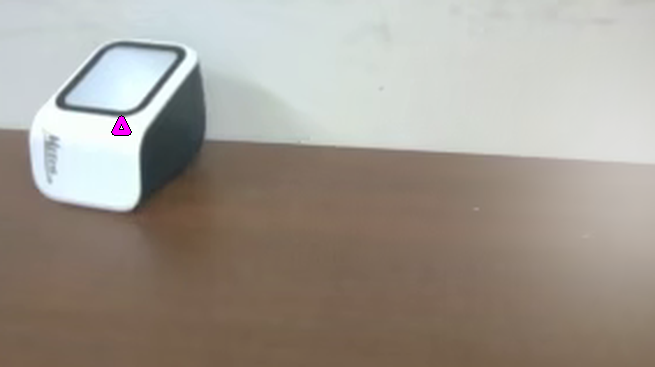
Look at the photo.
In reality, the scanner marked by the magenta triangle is 12.4 centimeters wide.
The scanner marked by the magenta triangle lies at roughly 50.8 centimeters from the camera.
